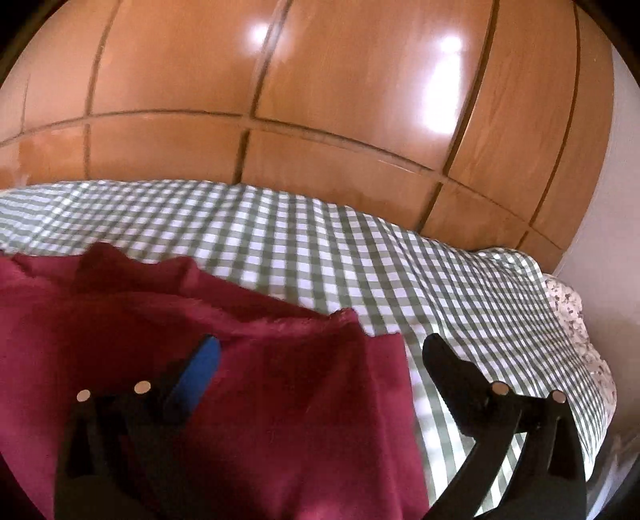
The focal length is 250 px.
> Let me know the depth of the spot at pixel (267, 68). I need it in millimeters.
299
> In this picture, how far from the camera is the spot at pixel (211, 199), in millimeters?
328
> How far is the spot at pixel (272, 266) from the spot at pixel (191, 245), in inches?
3.8
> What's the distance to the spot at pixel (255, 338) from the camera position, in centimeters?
15.0
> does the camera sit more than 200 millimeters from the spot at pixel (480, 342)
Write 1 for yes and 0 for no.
1
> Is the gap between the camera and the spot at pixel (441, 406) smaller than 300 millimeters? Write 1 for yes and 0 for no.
1
